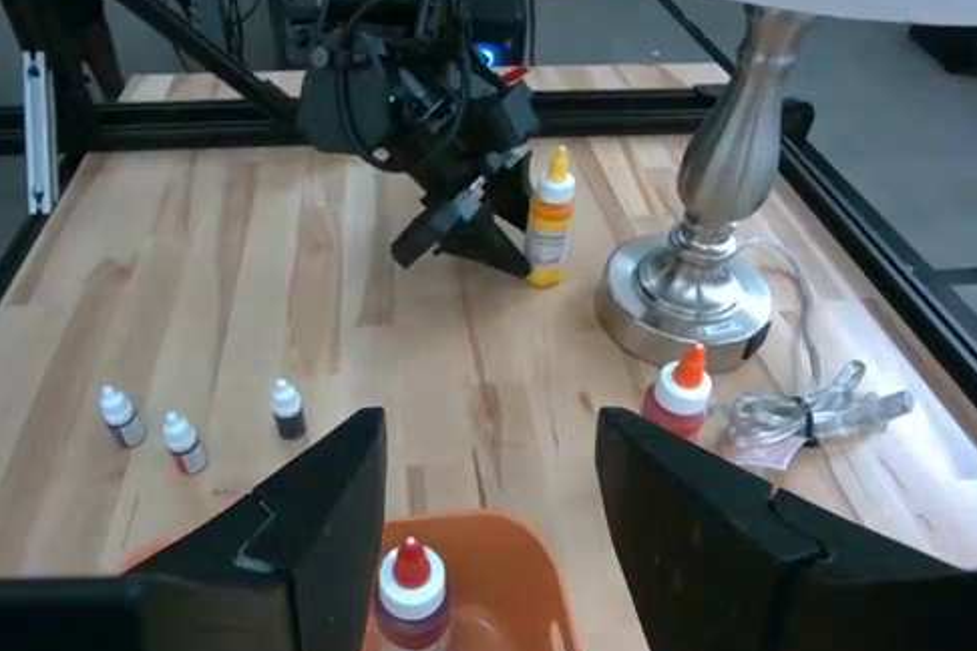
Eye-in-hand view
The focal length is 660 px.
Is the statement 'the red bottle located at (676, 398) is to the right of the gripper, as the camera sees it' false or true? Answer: true
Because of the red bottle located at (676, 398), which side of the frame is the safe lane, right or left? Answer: left
